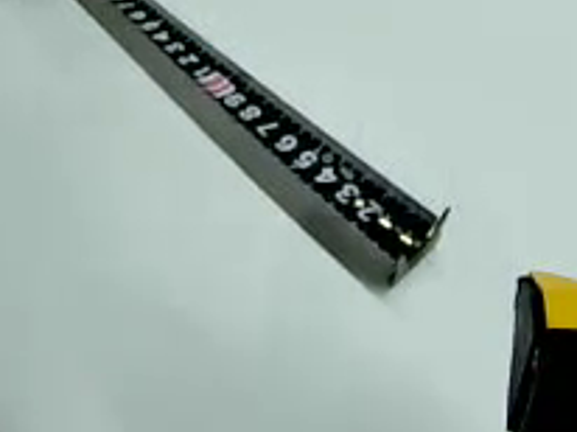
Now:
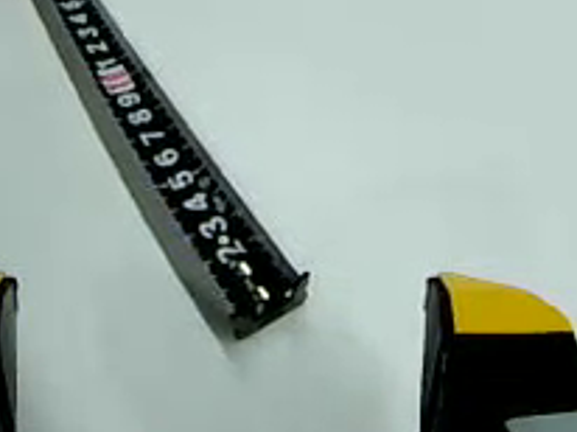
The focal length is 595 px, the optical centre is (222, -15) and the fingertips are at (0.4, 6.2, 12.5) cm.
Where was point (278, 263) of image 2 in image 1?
[415, 210]
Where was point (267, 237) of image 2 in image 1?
[399, 191]
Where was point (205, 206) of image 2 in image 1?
[335, 177]
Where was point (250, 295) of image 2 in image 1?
[399, 244]
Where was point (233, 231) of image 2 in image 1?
[366, 193]
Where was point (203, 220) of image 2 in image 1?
[336, 189]
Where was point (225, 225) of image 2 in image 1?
[357, 190]
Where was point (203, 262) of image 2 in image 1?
[349, 224]
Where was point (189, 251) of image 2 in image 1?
[333, 217]
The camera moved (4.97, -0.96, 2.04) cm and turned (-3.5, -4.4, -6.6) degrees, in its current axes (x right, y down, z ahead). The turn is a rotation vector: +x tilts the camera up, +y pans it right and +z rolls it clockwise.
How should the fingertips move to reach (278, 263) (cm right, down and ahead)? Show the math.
Same point in image 1: (415, 210)
Lens distortion: large, but it has little effect on this depth
Without the rotation = (415, 210) rotated by (3.5, 4.4, 6.6) degrees = (436, 198)
Parallax in x = 436 - 278 = 158 px
Pixels from centre = 436 - 222 = 214 px
Depth = (focal length * move right - pixels from centre * move ahead) / parallax = (595 * 4.97 - 214 * 2.04) / 158 = (2957.15 - 436.56) / 158 = 2520.59 / 158 = 16.0 cm
Right of the camera ~ 1.6 cm
Down from the camera ~ 8.2 cm
From the fingertips = (right, down, depth) - fingertips = (1.6, 8.2, 16.0) - (0.4, 6.2, 12.5) = (1.2, 2.0, 3.5) cm
Would the fingertips close on that exact spot? no
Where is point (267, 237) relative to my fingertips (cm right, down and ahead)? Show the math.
Same point in image 1: (399, 191)
Lens distortion: large, but it has little effect on this depth
Without the rotation = (399, 191) rotated by (3.5, 4.4, 6.6) degrees = (423, 177)
Parallax in x = 423 - 267 = 156 px
Pixels from centre = 423 - 222 = 201 px
Depth = (focal length * move right - pixels from centre * move ahead) / parallax = (595 * 4.97 - 201 * 2.04) / 156 = (2957.15 - 410.04) / 156 = 2547.11 / 156 = 16.3 cm
Right of the camera ~ 1.3 cm
Down from the camera ~ 7.4 cm
From the fingertips = (right, down, depth) - fingertips = (1.3, 7.4, 16.3) - (0.4, 6.2, 12.5) = (0.9, 1.2, 3.8) cm
Would the fingertips close on that exact spot? no
